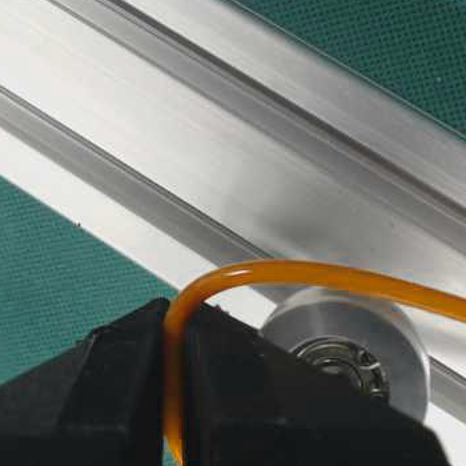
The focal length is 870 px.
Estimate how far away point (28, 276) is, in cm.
25.3
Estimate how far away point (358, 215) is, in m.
0.198
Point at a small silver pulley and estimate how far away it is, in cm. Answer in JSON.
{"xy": [360, 341], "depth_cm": 15.4}
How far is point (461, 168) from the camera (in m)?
0.195
